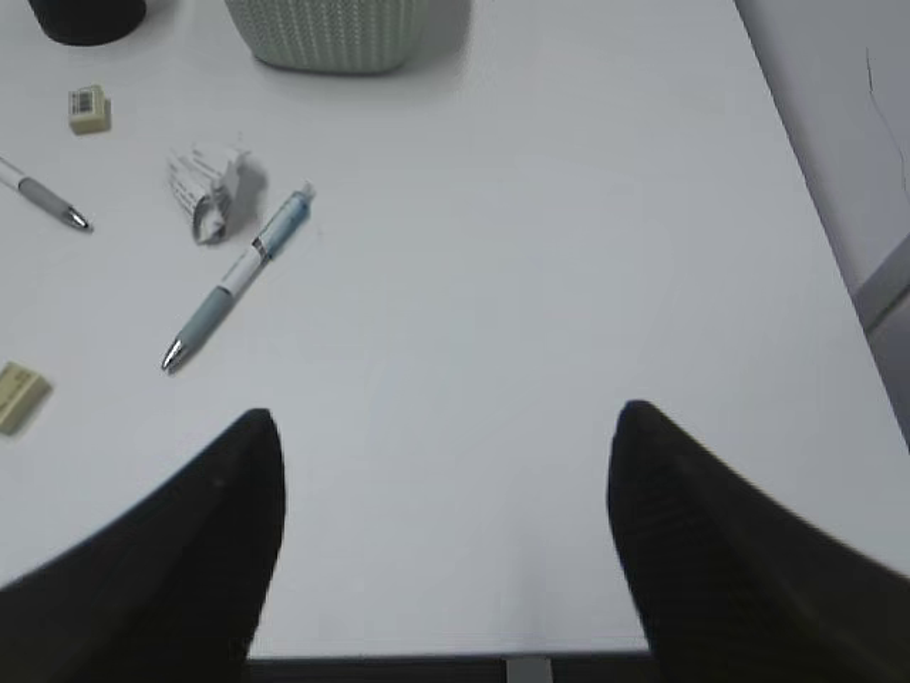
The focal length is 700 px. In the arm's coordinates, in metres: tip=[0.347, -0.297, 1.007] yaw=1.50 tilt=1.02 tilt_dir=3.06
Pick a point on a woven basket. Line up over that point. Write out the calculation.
Woven basket: pixel (336, 36)
Where the gripper would land: (436, 660)
Offset right in the picture ≈ -0.068 m
Offset up in the picture ≈ 0.374 m
Picture right, in the arm's axes = (cos(yaw), sin(yaw)) = (cos(1.50), sin(1.50)) = (0.071, 0.997)
Picture up, in the arm's axes = (-sin(yaw), cos(yaw)) = (-0.997, 0.071)
Move = offset right × picture right + offset up × picture up = -0.068 × (0.071, 0.997) + 0.374 × (-0.997, 0.071) = (-0.378, -0.041) m
Goal = tip + move = (0.347, -0.297) + (-0.378, -0.041) = (-0.031, -0.338) m
Length of the move = √((-0.378)² + (-0.041)²) = 0.380 m
Lined up already (within 0.02 m)? 0.380 ≥ 0.02, so no
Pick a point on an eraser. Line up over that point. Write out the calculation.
Eraser: pixel (90, 117)
Where the gripper would land: (436, 660)
Offset right in the picture ≈ -0.226 m
Offset up in the picture ≈ 0.322 m
Picture right, in the arm's axes = (cos(yaw), sin(yaw)) = (cos(1.50), sin(1.50)) = (0.071, 0.997)
Picture up, in the arm's axes = (-sin(yaw), cos(yaw)) = (-0.997, 0.071)
Move = offset right × picture right + offset up × picture up = -0.226 × (0.071, 0.997) + 0.322 × (-0.997, 0.071) = (-0.337, -0.202) m
Goal = tip + move = (0.347, -0.297) + (-0.337, -0.202) = (0.010, -0.499) m
Length of the move = √((-0.337)² + (-0.202)²) = 0.393 m
Lined up already (within 0.02 m)? 0.393 ≥ 0.02, so no
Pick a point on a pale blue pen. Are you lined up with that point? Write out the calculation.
Pale blue pen: pixel (292, 214)
Where the gripper would land: (436, 660)
Offset right in the picture ≈ -0.089 m
Offset up in the picture ≈ 0.246 m
Picture right, in the arm's axes = (cos(yaw), sin(yaw)) = (cos(1.50), sin(1.50)) = (0.071, 0.997)
Picture up, in the arm's axes = (-sin(yaw), cos(yaw)) = (-0.997, 0.071)
Move = offset right × picture right + offset up × picture up = -0.089 × (0.071, 0.997) + 0.246 × (-0.997, 0.071) = (-0.252, -0.071) m
Goal = tip + move = (0.347, -0.297) + (-0.252, -0.071) = (0.095, -0.368) m
Length of the move = √((-0.252)² + (-0.071)²) = 0.262 m
Lined up (within 0.02 m)? 0.262 ≥ 0.02, so no
